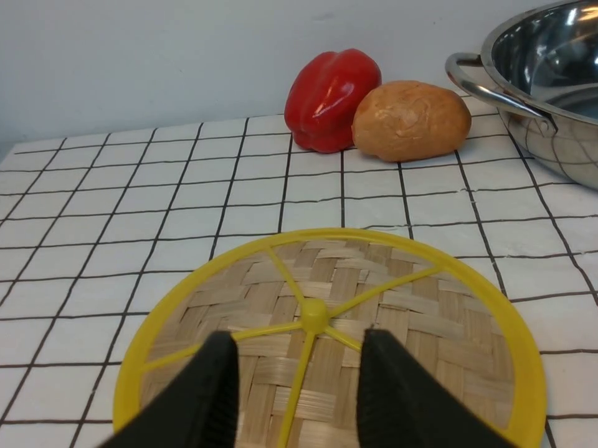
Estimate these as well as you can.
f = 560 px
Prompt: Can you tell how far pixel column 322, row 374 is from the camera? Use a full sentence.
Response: Pixel column 322, row 374 has a depth from the camera of 28.1 cm.

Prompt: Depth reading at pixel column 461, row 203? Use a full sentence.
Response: Pixel column 461, row 203 appears at a camera distance of 40.3 cm.

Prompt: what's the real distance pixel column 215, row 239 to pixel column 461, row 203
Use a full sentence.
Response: The estimated distance from pixel column 461, row 203 to pixel column 215, row 239 is 17.7 cm.

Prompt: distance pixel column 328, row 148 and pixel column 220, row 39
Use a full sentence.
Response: The 3D distance between pixel column 328, row 148 and pixel column 220, row 39 comes to 14.5 cm.

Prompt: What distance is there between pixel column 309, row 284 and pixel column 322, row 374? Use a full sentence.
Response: The distance from pixel column 309, row 284 to pixel column 322, row 374 is 6.7 cm.

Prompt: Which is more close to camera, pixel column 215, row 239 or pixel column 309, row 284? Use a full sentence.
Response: Looking at pixel column 215, row 239 and pixel column 309, row 284, the camera sits closer to pixel column 309, row 284.

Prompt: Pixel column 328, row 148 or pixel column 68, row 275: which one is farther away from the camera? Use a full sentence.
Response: In this photo, of pixel column 328, row 148 and pixel column 68, row 275, the more distant one is pixel column 328, row 148.

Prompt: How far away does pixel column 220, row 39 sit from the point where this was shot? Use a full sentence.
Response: The z-distance from the camera to pixel column 220, row 39 is 50.7 cm.

